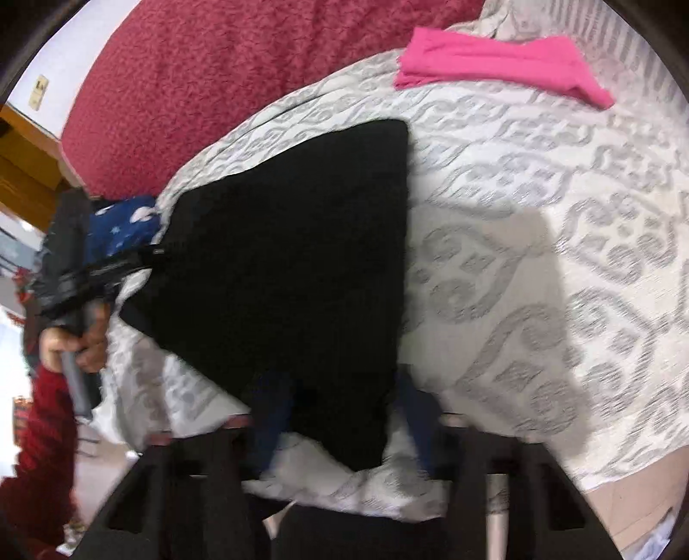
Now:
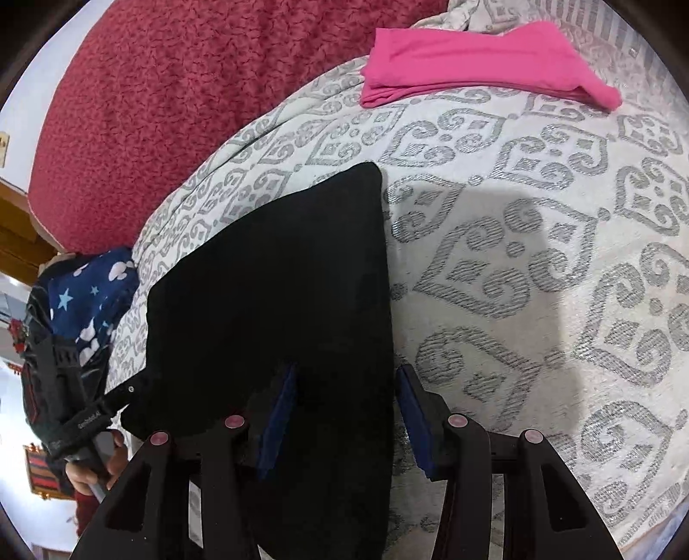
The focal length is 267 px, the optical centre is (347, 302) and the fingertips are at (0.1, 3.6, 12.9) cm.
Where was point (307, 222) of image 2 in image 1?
[340, 158]
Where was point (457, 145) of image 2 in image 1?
[468, 119]
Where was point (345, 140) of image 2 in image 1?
[377, 110]
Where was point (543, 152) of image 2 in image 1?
[536, 128]
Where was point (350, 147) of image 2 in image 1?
[382, 115]
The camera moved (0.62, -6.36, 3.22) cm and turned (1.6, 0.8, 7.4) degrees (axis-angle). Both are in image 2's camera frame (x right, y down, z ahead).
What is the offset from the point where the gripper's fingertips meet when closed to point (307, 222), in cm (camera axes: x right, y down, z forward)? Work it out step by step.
Same point in image 1: (340, 158)
Lens distortion: too large to triangulate
Depth by eye ~ 18.6 cm
Right of the camera ~ -2.9 cm
Down from the camera ~ -5.8 cm
From the fingertips = (right, down, depth) - fingertips = (-2.9, -5.8, 18.6) - (0.1, 3.6, 12.9) = (-3.0, -9.4, 5.7) cm
Between the fingers? no
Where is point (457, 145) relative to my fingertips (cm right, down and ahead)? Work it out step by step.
Same point in image 1: (468, 119)
Lens distortion: too large to triangulate
Depth by eye ~ 16.4 cm
Right of the camera ~ 8.3 cm
Down from the camera ~ -11.9 cm
From the fingertips = (right, down, depth) - fingertips = (8.3, -11.9, 16.4) - (0.1, 3.6, 12.9) = (8.2, -15.5, 3.5) cm
Between the fingers? no
